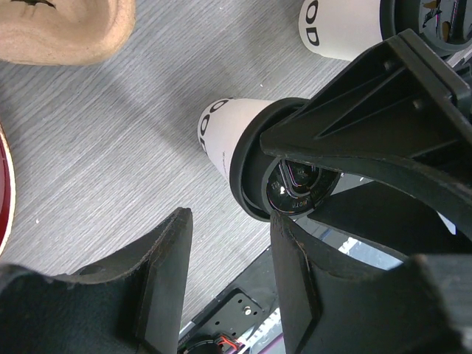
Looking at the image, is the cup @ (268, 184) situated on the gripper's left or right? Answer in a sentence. To bring the tool in line with the cup @ (268, 184), nudge it right.
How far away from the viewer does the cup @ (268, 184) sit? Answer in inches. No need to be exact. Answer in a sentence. The z-distance from the camera to the cup @ (268, 184) is 7 inches.
